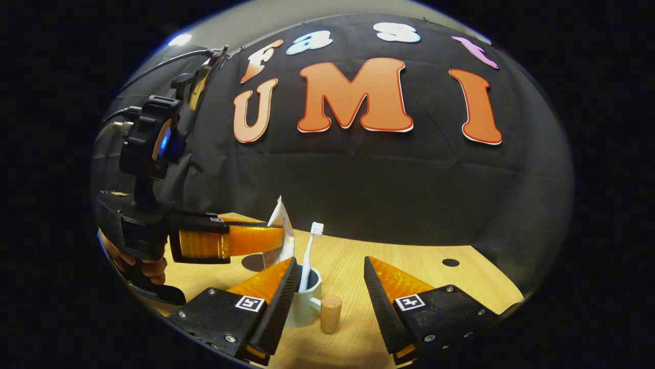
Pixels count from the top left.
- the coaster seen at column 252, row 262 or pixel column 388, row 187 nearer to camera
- the coaster seen at column 252, row 262
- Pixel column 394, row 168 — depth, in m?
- about 0.428 metres
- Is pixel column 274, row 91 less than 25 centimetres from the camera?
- no
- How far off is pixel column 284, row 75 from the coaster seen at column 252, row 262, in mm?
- about 706 millimetres
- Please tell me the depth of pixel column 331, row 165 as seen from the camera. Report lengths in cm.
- about 49.4 centimetres
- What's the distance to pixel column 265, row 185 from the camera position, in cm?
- about 60.7 centimetres
